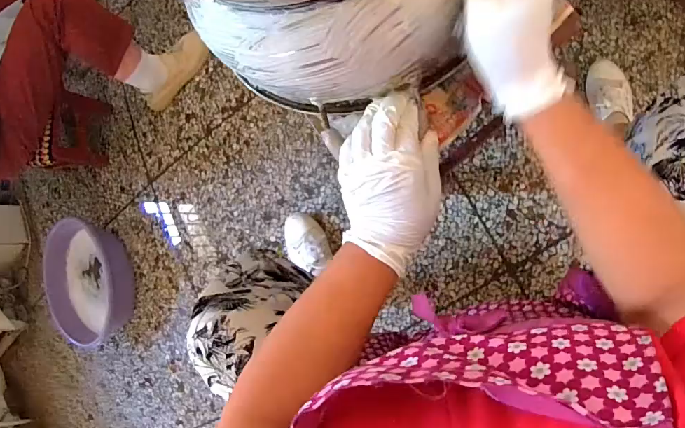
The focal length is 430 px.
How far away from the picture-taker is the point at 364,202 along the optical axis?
37.1 cm

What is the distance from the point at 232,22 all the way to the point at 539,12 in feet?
0.761

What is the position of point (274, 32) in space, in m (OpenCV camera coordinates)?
(-0.054, -0.130, 0.295)

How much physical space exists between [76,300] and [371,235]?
1145mm

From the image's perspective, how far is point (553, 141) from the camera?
26.6 cm

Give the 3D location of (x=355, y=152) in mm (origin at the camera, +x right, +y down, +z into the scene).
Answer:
(11, -53, 368)

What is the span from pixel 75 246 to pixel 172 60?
1.919 feet

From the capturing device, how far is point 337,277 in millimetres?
350

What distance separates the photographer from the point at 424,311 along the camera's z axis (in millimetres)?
308

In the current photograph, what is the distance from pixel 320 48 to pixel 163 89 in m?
0.874

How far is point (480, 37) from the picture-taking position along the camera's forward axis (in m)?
0.266

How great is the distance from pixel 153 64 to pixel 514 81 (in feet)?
3.146

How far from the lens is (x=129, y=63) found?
2.954ft

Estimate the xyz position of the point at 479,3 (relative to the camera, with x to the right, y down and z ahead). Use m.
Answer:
(0.089, -0.144, 0.258)

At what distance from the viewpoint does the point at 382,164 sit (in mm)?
359

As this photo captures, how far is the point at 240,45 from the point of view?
0.320 metres

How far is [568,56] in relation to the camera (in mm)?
740
